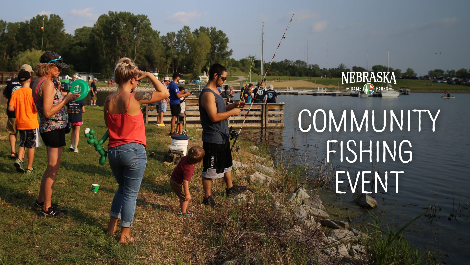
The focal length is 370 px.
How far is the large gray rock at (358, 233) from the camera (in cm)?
555.9
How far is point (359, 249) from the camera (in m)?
5.04
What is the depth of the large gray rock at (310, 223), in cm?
492.2
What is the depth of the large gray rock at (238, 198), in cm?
516.8
